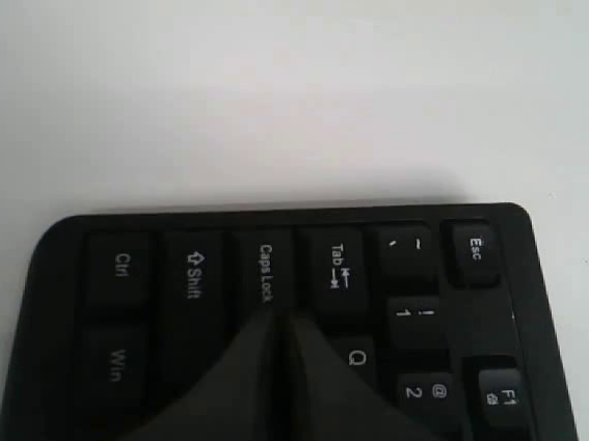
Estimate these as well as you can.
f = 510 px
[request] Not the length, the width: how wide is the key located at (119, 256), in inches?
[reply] Around 0.6 inches.
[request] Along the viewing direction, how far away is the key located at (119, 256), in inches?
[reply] Around 5.3 inches.
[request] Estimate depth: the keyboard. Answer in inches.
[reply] Around 5.3 inches.
